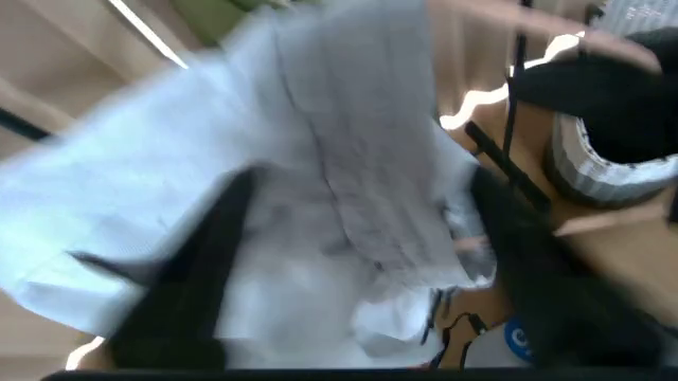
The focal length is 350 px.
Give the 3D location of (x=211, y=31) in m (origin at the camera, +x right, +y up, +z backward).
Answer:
(-0.226, 0.295, -0.629)

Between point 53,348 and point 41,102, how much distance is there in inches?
46.95

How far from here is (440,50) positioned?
90.9cm

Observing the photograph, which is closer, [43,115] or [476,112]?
[43,115]

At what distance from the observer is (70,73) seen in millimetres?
582

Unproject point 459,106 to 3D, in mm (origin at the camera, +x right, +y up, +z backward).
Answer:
(417, 284, -1143)

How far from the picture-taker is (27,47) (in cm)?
52.7

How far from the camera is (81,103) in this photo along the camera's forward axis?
0.633 m

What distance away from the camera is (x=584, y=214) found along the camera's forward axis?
1.038m

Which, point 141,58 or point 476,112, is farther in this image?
point 476,112

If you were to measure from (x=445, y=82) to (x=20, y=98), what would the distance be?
3.218ft

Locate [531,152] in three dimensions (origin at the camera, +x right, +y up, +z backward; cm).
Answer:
(67.3, 13.1, -116.4)

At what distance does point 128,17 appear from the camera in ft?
1.798

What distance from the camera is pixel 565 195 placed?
1.082 m

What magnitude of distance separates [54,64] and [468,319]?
1.092 meters

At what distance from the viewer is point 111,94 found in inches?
25.45

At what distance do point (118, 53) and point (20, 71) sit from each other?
14.4 centimetres

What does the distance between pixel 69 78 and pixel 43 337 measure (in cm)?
113.1

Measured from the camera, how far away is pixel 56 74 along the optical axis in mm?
576

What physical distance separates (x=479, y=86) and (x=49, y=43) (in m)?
1.070
